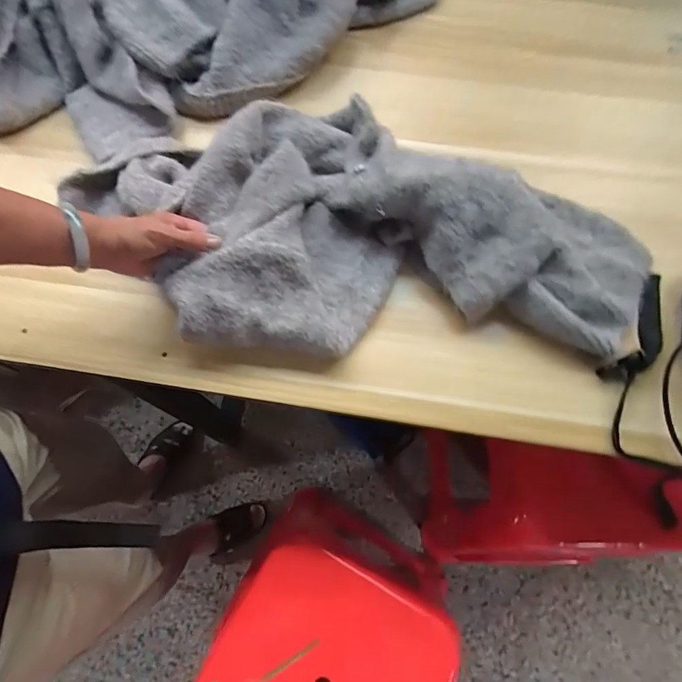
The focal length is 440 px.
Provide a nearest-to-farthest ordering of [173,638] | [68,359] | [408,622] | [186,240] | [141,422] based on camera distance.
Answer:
[186,240]
[68,359]
[408,622]
[173,638]
[141,422]

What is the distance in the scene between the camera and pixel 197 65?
62.9 cm

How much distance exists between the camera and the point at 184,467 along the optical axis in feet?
3.879

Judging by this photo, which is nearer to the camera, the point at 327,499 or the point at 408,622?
the point at 408,622

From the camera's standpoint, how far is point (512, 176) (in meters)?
0.528

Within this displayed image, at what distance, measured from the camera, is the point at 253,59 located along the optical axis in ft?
2.122

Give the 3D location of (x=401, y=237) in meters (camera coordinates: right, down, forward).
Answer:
(0.077, -0.131, 0.558)

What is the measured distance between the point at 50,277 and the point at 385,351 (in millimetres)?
436

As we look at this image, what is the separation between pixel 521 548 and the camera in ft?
2.321

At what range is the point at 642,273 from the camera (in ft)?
1.897

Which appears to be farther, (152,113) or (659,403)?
(152,113)

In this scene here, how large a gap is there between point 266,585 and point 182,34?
79.5 cm

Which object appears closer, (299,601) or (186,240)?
(186,240)

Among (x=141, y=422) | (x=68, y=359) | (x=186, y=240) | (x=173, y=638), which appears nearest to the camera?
(x=186, y=240)

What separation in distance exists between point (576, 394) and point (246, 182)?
455 millimetres

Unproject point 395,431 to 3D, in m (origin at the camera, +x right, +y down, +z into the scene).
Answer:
(0.141, 0.237, 1.153)

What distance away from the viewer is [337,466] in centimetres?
113.6

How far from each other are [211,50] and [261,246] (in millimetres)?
348

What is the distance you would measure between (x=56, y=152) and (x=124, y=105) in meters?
0.118

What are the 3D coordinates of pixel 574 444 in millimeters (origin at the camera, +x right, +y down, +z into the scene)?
(263, 117, 500)

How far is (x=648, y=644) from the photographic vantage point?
101.3 cm

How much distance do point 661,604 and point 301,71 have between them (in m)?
1.363

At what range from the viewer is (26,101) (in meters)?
0.632
